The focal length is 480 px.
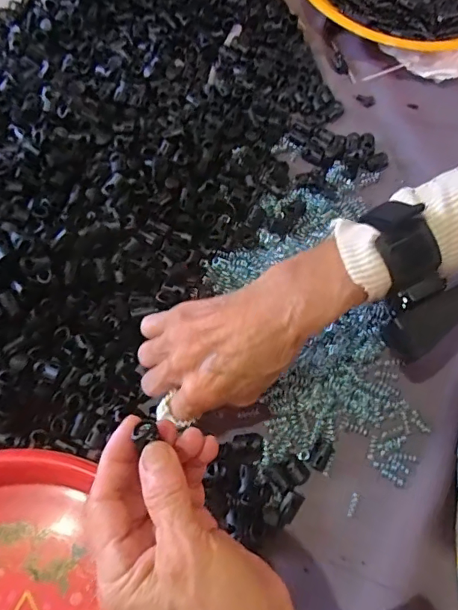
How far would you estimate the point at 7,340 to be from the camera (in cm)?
36.0

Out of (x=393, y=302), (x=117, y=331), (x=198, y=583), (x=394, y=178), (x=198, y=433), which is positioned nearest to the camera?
(x=198, y=583)

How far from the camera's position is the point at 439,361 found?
36.8 cm

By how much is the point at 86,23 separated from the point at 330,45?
241mm

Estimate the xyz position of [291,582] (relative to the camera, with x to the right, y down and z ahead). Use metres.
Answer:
(0.042, 0.179, 0.323)

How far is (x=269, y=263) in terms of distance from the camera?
39.0 centimetres

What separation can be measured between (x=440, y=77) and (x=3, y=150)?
1.338 feet

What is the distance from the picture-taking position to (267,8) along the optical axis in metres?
0.467

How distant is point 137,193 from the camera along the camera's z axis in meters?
0.378

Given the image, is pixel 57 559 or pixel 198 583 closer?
pixel 198 583

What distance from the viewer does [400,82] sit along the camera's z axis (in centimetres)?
45.6

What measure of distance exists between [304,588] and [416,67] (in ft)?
1.523

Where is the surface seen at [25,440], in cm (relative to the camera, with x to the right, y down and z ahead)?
(-14.0, 9.3, 35.7)

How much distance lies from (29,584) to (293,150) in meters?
0.386

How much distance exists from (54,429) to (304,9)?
46.7cm

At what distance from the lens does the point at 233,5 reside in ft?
1.567

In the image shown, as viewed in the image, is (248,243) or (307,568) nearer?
(307,568)

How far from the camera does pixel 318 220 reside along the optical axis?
40.6 centimetres

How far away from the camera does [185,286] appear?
1.247 ft

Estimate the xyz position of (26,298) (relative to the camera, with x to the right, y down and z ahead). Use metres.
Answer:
(-0.144, -0.006, 0.364)

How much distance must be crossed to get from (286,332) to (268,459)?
0.112 m

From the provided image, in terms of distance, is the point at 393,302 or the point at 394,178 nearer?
the point at 393,302

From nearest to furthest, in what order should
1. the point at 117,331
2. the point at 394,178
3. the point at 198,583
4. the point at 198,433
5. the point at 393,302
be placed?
1. the point at 198,583
2. the point at 198,433
3. the point at 393,302
4. the point at 117,331
5. the point at 394,178
